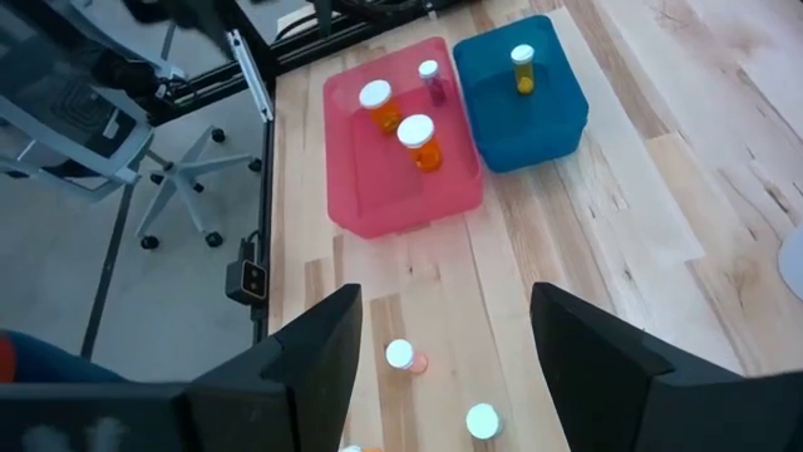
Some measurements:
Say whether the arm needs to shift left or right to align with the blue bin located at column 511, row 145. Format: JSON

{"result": "right"}

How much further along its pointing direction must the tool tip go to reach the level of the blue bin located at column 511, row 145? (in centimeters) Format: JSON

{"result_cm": 36.6}

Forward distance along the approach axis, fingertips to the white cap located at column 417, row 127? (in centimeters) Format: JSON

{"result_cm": 41.4}

